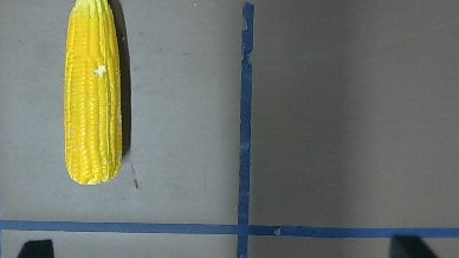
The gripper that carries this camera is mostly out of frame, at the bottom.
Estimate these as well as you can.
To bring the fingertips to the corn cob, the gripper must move 8.3 cm left, 0.1 cm up and 31.3 cm forward.
